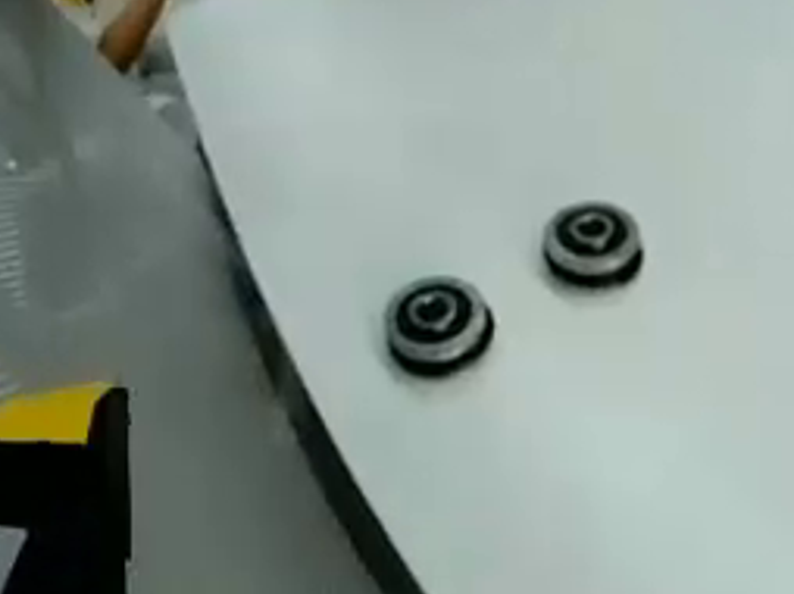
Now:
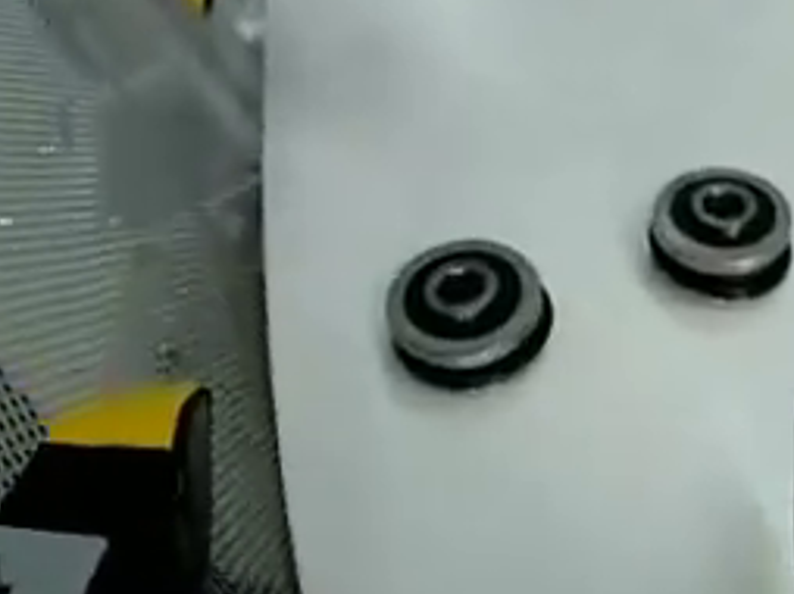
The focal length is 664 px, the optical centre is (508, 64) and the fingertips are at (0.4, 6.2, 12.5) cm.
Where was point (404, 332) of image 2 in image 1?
[398, 341]
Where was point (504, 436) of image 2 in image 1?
[481, 399]
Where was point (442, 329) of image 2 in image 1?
[424, 337]
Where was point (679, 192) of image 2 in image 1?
[560, 223]
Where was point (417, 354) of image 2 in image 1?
[410, 355]
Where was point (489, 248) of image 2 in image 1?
[446, 282]
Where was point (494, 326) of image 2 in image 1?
[458, 331]
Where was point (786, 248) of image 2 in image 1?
[638, 249]
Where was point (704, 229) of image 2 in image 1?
[581, 246]
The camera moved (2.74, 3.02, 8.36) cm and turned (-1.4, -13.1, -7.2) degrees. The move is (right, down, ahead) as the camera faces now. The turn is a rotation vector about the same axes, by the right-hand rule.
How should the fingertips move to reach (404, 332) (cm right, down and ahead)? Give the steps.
Match in image 1: (398, 341)
Lens distortion: large, but it has little effect on this depth
Corrected for the turn = (398, 341) rotated by (1.4, 13.1, 7.2) degrees = (519, 312)
Disparity in x = 519 − 404 = 115 px
Pixels from centre = 519 − 508 = 11 px
Depth = (focal length × move right − pixels from centre × move ahead) ÷ disparity = (664 × 2.74 − 11 × 8.36) ÷ 115 = (1819.36 − 91.96) ÷ 115 = 1727.4 ÷ 115 = 15.0 cm
Right of the camera ≈ -2.5 cm
Down from the camera ≈ 6.5 cm
Offset = (right, down, depth) − fingertips = (-2.5, 6.5, 15.0) − (0.4, 6.2, 12.5) = (-2.9, 0.3, 2.5) cm
Between the fingers? no
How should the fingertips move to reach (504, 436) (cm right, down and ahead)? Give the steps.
Match in image 1: (481, 399)
Lens distortion: too large to triangulate
Depth by eye ≈ 13.9 cm
Right of the camera ≈ -0.1 cm
Down from the camera ≈ 8.8 cm
Offset = (right, down, depth) − fingertips = (-0.1, 8.8, 13.9) − (0.4, 6.2, 12.5) = (-0.5, 2.6, 1.4) cm
Between the fingers? no
